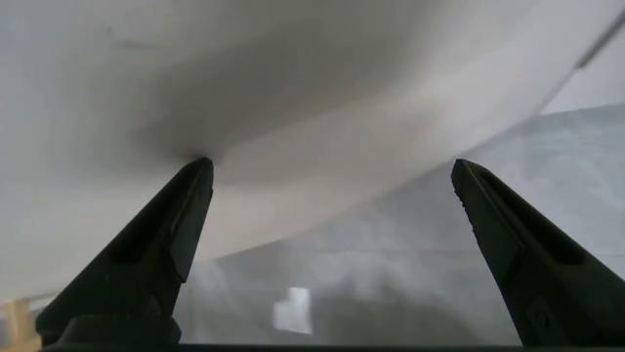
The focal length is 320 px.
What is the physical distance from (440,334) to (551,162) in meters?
0.345

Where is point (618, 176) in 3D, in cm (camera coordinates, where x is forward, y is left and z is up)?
(45.7, -44.5, -0.1)

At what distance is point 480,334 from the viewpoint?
1.776ft

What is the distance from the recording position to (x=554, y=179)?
494 millimetres

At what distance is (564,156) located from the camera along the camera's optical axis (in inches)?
19.23

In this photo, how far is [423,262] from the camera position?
58.7 centimetres

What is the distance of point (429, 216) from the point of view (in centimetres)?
58.3

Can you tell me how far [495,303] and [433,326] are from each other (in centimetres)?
11.5

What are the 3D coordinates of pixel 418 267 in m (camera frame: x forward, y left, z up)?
(0.591, -0.200, -0.171)

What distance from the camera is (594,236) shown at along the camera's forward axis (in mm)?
469

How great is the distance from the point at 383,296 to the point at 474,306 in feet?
0.520

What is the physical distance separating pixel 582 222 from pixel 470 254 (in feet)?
0.546

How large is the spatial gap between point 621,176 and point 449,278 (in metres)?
0.292

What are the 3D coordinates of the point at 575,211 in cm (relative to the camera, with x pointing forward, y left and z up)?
(48.0, -40.3, -5.5)

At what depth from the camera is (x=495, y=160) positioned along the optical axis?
1.755 feet

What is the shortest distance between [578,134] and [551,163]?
2.20 inches

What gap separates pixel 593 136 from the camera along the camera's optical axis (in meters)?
0.473

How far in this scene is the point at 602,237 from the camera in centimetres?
46.4
